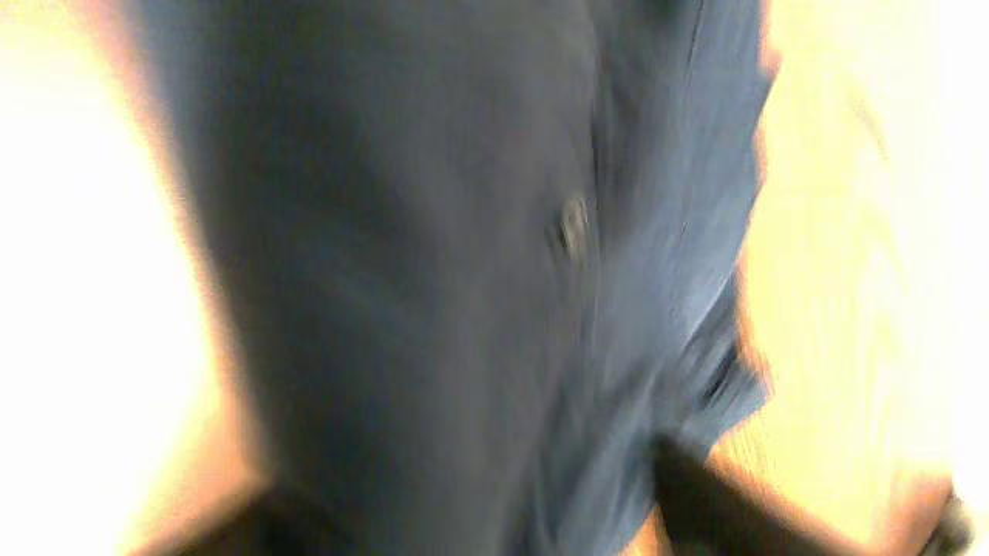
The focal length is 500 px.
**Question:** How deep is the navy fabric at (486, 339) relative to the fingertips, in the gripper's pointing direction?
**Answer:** Approximately 10.3cm.

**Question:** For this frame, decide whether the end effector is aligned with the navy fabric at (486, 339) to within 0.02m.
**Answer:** no

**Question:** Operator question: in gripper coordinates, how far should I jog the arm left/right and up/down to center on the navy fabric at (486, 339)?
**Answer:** Left: 0.4cm / down: 4.0cm.

